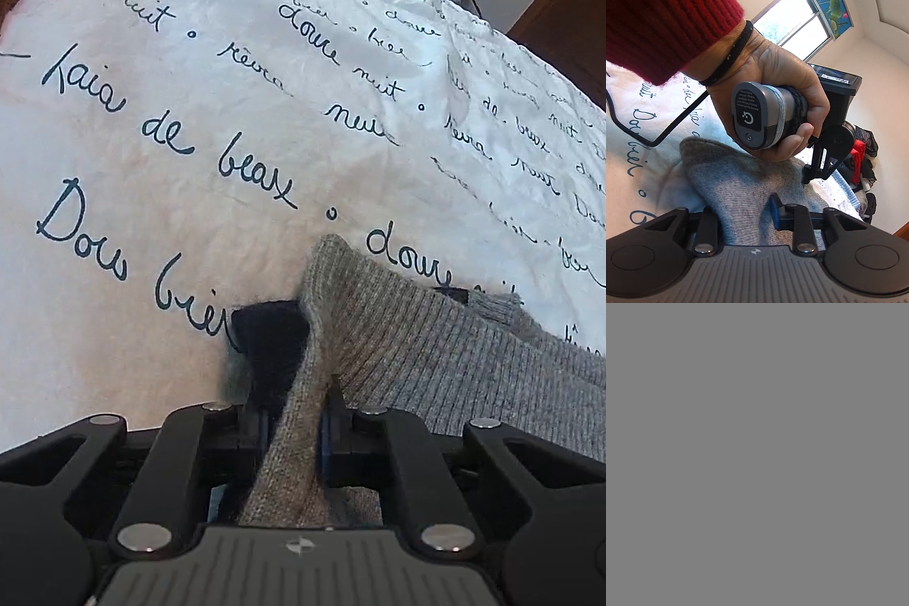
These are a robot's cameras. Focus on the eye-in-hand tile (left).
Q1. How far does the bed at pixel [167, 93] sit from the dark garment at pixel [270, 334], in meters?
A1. About 0.120m.

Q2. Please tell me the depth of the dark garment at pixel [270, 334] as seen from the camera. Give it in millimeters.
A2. Looks like 157mm.

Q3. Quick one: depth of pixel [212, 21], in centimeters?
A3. 23.9cm or so.

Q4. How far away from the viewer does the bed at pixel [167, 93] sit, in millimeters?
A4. 203mm from the camera.

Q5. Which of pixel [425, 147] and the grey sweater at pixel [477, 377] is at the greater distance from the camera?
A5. My answer is pixel [425, 147].

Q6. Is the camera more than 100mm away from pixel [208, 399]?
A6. yes

